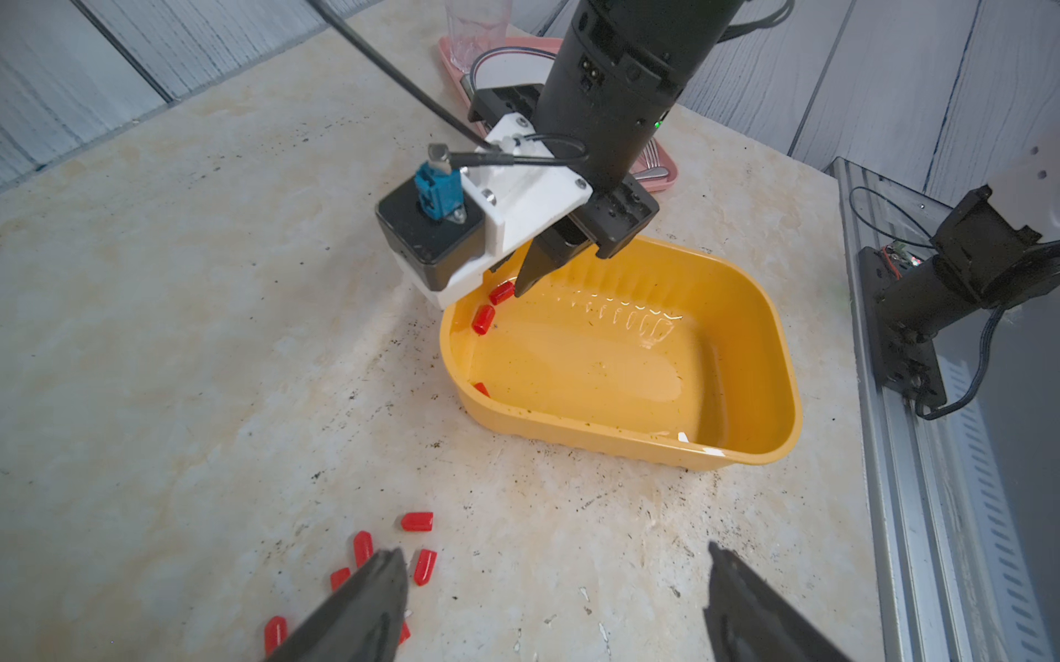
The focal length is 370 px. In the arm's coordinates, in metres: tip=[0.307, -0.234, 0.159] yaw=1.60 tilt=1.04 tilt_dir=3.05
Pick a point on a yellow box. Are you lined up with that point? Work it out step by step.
Yellow box: at (635, 359)
Spot straight below the gripper: (494, 580)
Error right in the image ≈ 0.109 m
Error up in the image ≈ 0.150 m
Image right, in the arm's axes = (cos(yaw), sin(yaw)) = (cos(1.60), sin(1.60)) = (-0.029, 1.000)
Image up, in the arm's axes = (-sin(yaw), cos(yaw)) = (-1.000, -0.029)
Move = error right × image right + error up × image up = 0.109 × (-0.029, 1.000) + 0.150 × (-1.000, -0.029) = (-0.153, 0.105) m
New position = tip + move = (0.307, -0.234) + (-0.153, 0.105) = (0.154, -0.129) m
Length of the move = √((-0.153)² + 0.105²) = 0.186 m
Lined up (within 0.02 m)? 0.186 ≥ 0.02, so no
